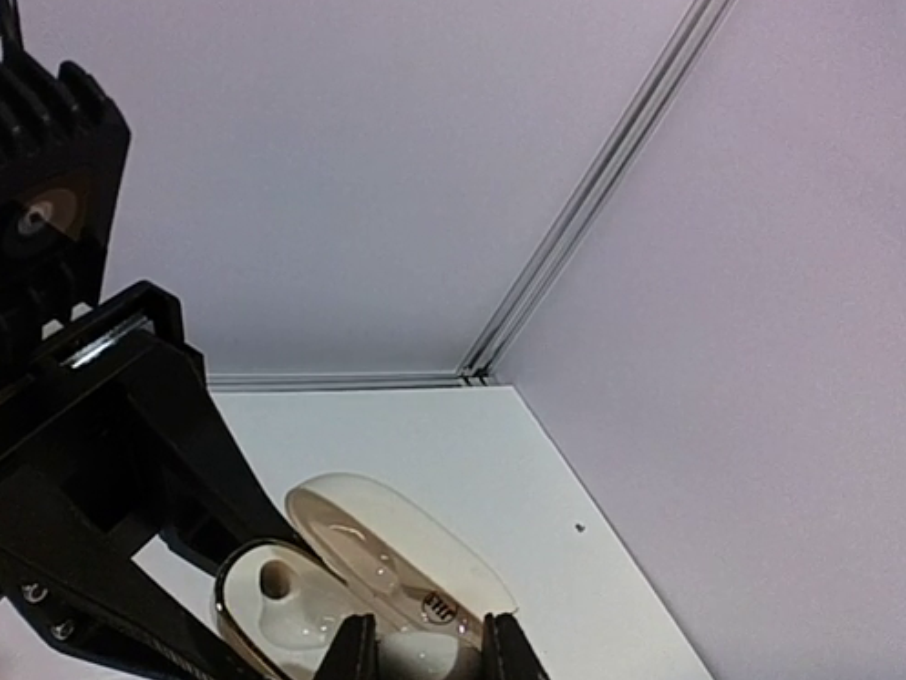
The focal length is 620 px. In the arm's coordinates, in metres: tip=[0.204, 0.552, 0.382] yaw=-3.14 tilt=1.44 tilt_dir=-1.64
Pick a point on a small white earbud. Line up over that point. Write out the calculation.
Small white earbud: at (431, 673)
Where the gripper would land: (427, 641)
Offset right in the image ≈ -0.003 m
Offset up in the image ≈ -0.010 m
Image right, in the arm's axes = (cos(yaw), sin(yaw)) = (cos(-3.14), sin(-3.14)) = (-1.000, -0.002)
Image up, in the arm's axes = (-sin(yaw), cos(yaw)) = (0.002, -1.000)
Move = offset right · image right + offset up · image up = -0.003 · (-1.000, -0.002) + (-0.010) · (0.002, -1.000) = (0.003, 0.010) m
Target = tip + move = (0.204, 0.552) + (0.003, 0.010) = (0.207, 0.562) m
Distance to move = √(0.003² + 0.010²) = 0.010 m
Already lined up (within 0.02 m)? 0.010 < 0.02, so yes
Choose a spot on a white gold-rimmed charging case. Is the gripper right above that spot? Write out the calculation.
White gold-rimmed charging case: at (391, 564)
Where the gripper would land: (427, 641)
Offset right in the image ≈ -0.005 m
Offset up in the image ≈ 0.018 m
Image right, in the arm's axes = (cos(yaw), sin(yaw)) = (cos(-3.14), sin(-3.14)) = (-1.000, -0.002)
Image up, in the arm's axes = (-sin(yaw), cos(yaw)) = (0.002, -1.000)
Move = offset right · image right + offset up · image up = -0.005 · (-1.000, -0.002) + 0.018 · (0.002, -1.000) = (0.005, -0.018) m
Target = tip + move = (0.204, 0.552) + (0.005, -0.018) = (0.209, 0.534) m
Distance to move = √(0.005² + (-0.018)²) = 0.019 m
Lined up (within 0.02 m)? 0.019 < 0.02, so yes
